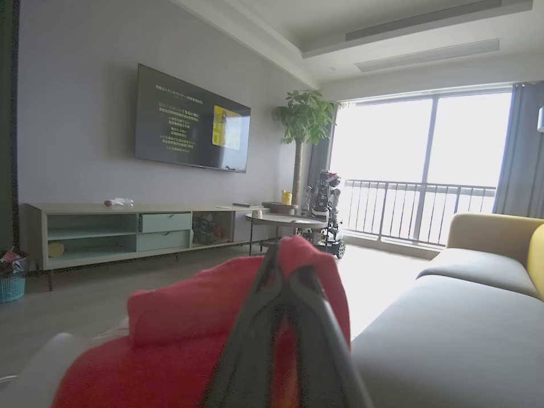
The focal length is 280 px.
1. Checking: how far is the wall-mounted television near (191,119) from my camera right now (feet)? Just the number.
8.9
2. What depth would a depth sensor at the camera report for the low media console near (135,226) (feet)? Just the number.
6.8
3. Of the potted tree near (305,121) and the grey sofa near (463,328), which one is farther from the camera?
potted tree
